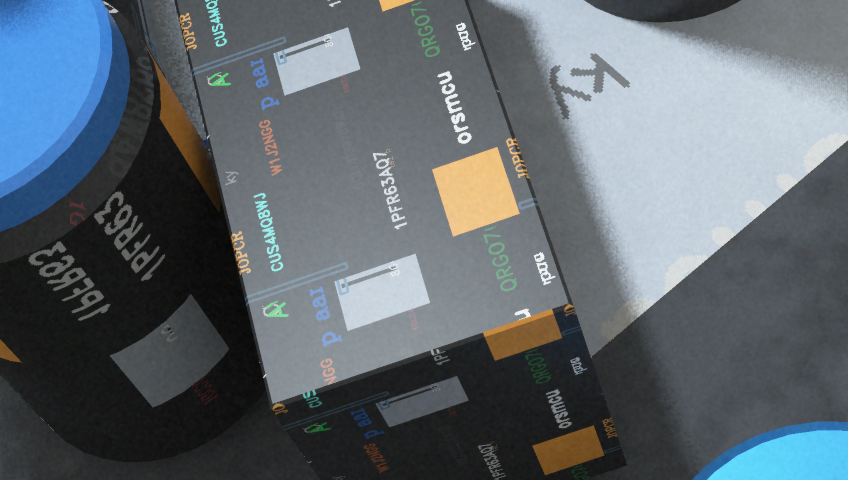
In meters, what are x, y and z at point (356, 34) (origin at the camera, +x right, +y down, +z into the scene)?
(-0.016, -0.050, 0.458)

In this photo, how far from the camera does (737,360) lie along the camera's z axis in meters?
0.49

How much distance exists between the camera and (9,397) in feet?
1.76

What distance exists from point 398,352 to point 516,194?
0.04m

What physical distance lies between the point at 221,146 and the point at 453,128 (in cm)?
5.6

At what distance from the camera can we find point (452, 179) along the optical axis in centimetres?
43.1

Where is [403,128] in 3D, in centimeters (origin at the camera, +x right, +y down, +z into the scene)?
(-0.5, -2.6, 44.1)

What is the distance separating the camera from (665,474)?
483 millimetres

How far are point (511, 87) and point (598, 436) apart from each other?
0.415 ft

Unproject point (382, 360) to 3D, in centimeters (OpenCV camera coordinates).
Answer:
(-0.9, 2.6, 41.2)

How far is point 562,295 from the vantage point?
41.0 centimetres

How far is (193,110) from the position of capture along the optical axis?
0.57 metres

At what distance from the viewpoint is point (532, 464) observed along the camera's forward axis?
1.543 ft

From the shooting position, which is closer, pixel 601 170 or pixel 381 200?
pixel 381 200

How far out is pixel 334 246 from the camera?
16.91 inches

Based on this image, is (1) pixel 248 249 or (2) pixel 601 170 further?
(2) pixel 601 170

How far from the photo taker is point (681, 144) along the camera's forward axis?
52.9 cm

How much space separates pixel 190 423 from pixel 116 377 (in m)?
0.04

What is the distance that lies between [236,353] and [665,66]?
15.0 centimetres

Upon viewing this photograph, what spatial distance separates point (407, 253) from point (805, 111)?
0.15m
